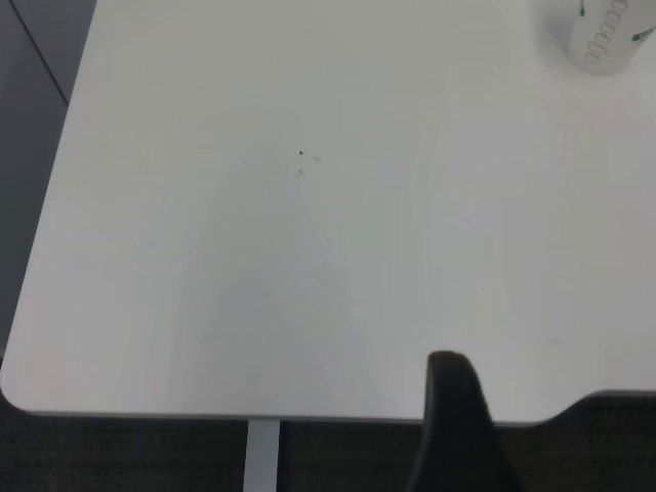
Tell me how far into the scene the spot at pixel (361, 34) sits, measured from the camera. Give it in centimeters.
Maybe 62 cm.
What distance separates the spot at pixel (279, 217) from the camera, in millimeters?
I'd say 527 mm.
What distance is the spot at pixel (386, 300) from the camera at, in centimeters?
49 cm.
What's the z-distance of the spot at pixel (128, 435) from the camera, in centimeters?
Its depth is about 133 cm.
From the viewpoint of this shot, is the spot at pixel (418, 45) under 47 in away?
yes
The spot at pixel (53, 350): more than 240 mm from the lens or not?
yes
